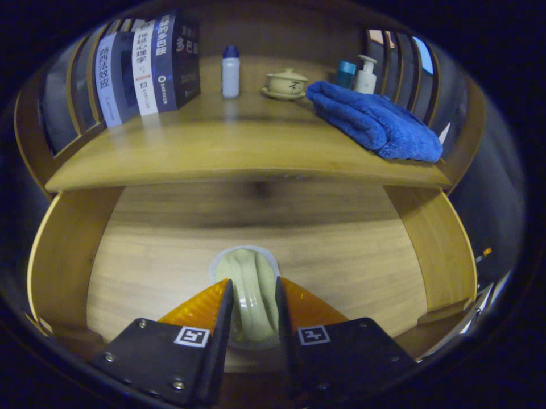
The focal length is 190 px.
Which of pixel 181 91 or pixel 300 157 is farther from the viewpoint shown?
pixel 181 91

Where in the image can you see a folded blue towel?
(377, 119)

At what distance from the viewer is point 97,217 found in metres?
0.182

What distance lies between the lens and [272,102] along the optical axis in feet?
0.942

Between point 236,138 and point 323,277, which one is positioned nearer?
point 236,138

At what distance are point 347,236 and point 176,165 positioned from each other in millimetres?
234

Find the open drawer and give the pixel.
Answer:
(161,255)

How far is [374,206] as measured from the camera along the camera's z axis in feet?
0.965

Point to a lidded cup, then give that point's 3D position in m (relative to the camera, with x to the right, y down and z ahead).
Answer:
(286, 83), at (0.031, -0.248, 0.265)

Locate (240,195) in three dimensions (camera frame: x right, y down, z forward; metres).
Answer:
(-0.048, -0.016, 0.275)

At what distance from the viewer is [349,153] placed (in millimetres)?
168

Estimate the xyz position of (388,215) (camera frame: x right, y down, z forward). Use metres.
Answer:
(0.207, 0.019, 0.285)

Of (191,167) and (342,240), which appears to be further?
(342,240)

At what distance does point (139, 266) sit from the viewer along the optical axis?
179mm

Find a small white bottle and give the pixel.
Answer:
(230,71)

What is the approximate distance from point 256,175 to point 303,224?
0.462 feet

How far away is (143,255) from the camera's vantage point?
0.623 feet

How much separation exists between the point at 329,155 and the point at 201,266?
0.193 m

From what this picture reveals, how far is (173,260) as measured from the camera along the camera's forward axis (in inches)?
7.63

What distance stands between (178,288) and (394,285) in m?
0.288

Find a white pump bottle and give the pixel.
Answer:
(366, 75)

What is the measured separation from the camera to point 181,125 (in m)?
0.191
